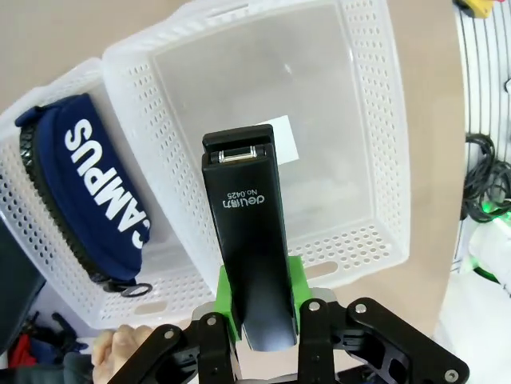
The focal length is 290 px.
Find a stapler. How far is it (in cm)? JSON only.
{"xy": [249, 232], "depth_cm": 11.1}
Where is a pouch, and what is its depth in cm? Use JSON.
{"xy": [92, 188], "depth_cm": 24.7}
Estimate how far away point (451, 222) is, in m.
0.366
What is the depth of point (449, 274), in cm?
42.8
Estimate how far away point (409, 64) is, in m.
0.255
